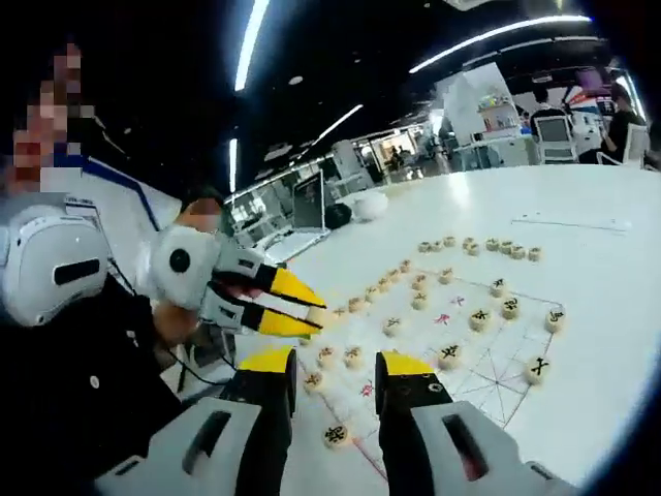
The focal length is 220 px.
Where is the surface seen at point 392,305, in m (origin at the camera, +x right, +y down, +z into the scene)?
(0.085, 0.083, 0.309)

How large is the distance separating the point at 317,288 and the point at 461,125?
5.422 m

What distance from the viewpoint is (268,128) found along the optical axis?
3868 mm

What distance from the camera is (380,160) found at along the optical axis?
5.581 meters

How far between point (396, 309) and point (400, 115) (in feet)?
20.144

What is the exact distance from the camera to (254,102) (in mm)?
2848

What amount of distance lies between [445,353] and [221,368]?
0.502m

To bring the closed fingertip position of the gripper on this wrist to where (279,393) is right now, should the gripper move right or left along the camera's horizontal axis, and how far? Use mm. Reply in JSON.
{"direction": "left", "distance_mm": 32}

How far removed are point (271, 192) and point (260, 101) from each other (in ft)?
10.198

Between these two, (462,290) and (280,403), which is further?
(462,290)

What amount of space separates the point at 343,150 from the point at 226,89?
3906 millimetres

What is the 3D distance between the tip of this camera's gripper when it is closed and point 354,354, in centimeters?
12.9

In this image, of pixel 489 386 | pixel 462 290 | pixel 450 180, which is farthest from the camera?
pixel 450 180

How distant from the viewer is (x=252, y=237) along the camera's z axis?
18.196 feet

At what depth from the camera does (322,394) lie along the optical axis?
207 millimetres

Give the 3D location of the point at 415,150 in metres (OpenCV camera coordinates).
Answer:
(2.191, -2.732, 5.284)

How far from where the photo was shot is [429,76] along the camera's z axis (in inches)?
139.75

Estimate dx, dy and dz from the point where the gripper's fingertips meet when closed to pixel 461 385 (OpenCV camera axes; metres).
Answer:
(0.104, 0.070, 0.019)

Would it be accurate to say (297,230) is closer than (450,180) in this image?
No

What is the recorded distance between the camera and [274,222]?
570.6 cm

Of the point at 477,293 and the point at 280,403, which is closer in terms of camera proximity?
the point at 280,403

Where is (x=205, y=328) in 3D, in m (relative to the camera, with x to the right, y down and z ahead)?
(-0.574, 0.344, 0.787)

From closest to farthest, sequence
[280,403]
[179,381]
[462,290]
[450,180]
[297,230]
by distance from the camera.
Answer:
[280,403], [462,290], [450,180], [297,230], [179,381]

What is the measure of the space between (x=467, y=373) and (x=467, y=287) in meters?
0.139

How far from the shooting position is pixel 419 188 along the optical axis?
0.979 m

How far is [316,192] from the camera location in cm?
85.8

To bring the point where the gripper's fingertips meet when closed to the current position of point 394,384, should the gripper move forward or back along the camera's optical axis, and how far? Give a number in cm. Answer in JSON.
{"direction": "back", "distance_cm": 5.3}
